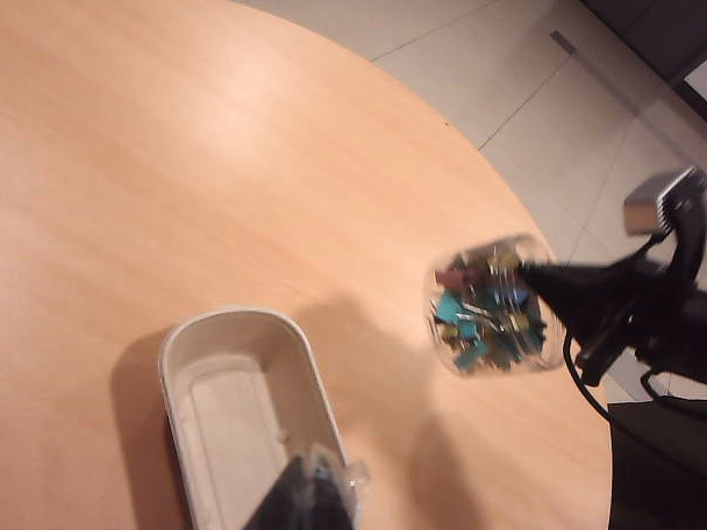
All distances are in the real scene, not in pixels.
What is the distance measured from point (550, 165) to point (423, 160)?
1.97m

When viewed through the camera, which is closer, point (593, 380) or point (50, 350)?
point (593, 380)

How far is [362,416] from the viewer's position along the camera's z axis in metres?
0.46

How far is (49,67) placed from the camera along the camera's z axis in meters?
0.50

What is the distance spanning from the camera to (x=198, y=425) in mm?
386

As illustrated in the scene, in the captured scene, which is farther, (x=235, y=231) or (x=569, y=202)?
(x=569, y=202)

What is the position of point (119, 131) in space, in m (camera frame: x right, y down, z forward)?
(-0.219, -0.125, 0.497)

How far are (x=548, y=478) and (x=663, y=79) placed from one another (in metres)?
4.25

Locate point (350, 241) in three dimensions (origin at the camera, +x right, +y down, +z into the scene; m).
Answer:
(-0.003, -0.026, 0.570)

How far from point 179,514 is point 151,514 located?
1.8 centimetres

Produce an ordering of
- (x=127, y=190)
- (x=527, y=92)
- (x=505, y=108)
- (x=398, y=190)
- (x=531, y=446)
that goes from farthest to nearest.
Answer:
(x=527, y=92) > (x=505, y=108) > (x=398, y=190) > (x=531, y=446) > (x=127, y=190)

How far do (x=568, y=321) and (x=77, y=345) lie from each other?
1.153 feet

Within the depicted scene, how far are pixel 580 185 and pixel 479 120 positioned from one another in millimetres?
596

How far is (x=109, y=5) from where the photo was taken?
0.58m

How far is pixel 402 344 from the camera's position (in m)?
0.53

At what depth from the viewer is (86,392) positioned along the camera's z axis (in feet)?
1.21

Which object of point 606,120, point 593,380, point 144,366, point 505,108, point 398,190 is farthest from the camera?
point 606,120

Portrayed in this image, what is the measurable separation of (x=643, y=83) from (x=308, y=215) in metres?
4.08

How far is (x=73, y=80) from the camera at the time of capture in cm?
50.2

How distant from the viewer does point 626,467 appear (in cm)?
79.3

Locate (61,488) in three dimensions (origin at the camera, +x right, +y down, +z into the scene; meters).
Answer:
(-0.183, 0.140, 0.333)

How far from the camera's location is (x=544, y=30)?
3.40 meters

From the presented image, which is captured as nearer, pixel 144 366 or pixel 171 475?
pixel 171 475
